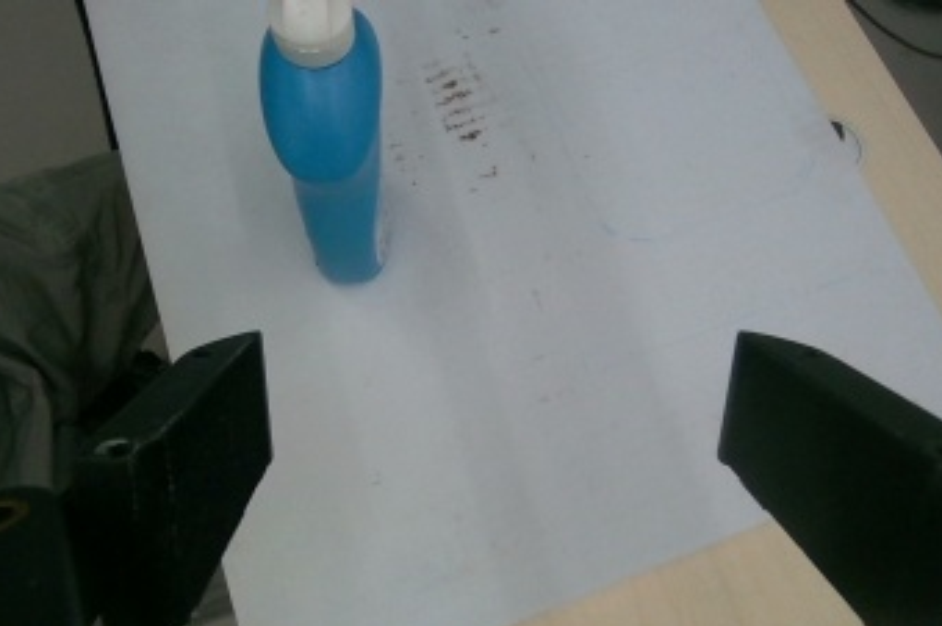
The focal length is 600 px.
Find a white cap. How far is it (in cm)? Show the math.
Pixel: (308, 37)
Endpoints: (275, 34), (353, 34)
Apparent size = 353 - 275 = 78 px
Real size ≈ 3.0 cm
Distance from the camera = focal length × real size / apparent size = 600 × 3.0 / 78 = 23.1 cm
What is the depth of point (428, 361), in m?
0.388
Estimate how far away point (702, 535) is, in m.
0.368
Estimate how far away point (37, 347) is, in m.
0.498
